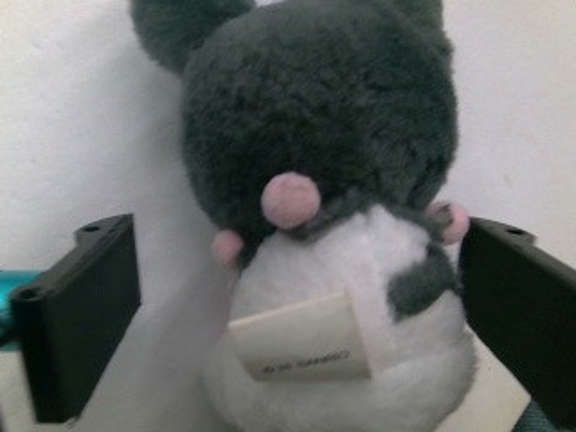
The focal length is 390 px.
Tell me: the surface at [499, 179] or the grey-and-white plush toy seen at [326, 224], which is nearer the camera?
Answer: The grey-and-white plush toy seen at [326, 224].
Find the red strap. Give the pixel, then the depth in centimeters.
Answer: I'd need a view that shows the red strap, and this one doesn't.
